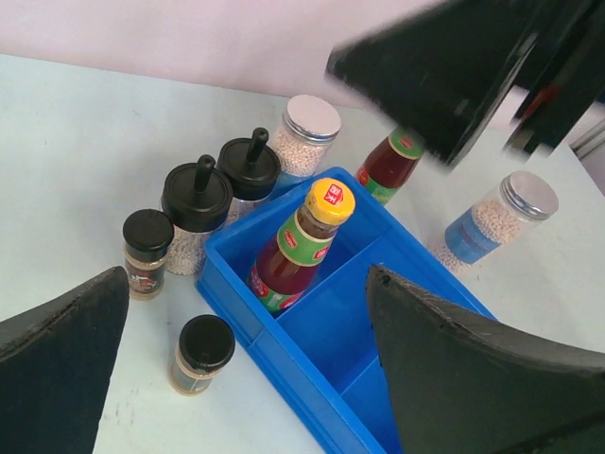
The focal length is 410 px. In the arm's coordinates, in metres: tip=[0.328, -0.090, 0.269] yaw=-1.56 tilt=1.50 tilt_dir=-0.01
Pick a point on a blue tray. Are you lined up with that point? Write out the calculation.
Blue tray: pixel (336, 406)
Going straight down, the gripper lands at: (172, 415)
Offset right in the picture ≈ 0.116 m
Offset up in the picture ≈ -0.003 m
Picture right, in the arm's axes = (cos(yaw), sin(yaw)) = (cos(-1.56), sin(-1.56)) = (0.011, -1.000)
Picture up, in the arm's axes = (-sin(yaw), cos(yaw)) = (1.000, 0.011)
Move = offset right × picture right + offset up × picture up = 0.116 × (0.011, -1.000) + (-0.003) × (1.000, 0.011) = (-0.002, -0.116) m
Goal = tip + move = (0.328, -0.090) + (-0.002, -0.116) = (0.326, -0.206) m
Length of the move = √((-0.002)² + (-0.116)²) = 0.116 m
Lined up (within 0.02 m)? 0.116 ≥ 0.02, so no
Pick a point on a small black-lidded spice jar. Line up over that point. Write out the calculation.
Small black-lidded spice jar: pixel (146, 226)
Going straight down, the gripper lands at: (172, 415)
Offset right in the picture ≈ -0.045 m
Offset up in the picture ≈ 0.121 m
Picture right, in the arm's axes = (cos(yaw), sin(yaw)) = (cos(-1.56), sin(-1.56)) = (0.011, -1.000)
Picture up, in the arm's axes = (-sin(yaw), cos(yaw)) = (1.000, 0.011)
Move = offset right × picture right + offset up × picture up = -0.045 × (0.011, -1.000) + 0.121 × (1.000, 0.011) = (0.121, 0.046) m
Goal = tip + move = (0.328, -0.090) + (0.121, 0.046) = (0.449, -0.044) m
Length of the move = √(0.121² + 0.046²) = 0.129 m
Lined up already (within 0.02 m)? 0.129 ≥ 0.02, so no
